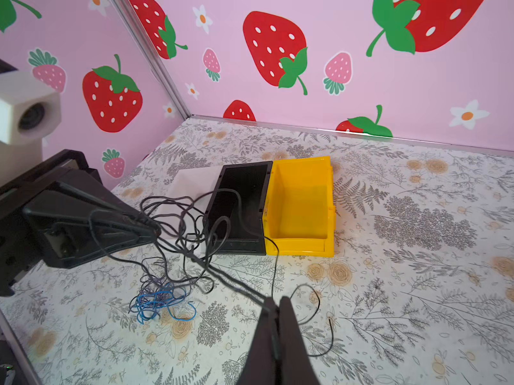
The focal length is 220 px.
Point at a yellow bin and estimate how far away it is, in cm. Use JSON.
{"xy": [299, 209], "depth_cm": 46.7}
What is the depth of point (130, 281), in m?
0.461
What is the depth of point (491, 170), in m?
0.421
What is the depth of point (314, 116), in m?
0.635
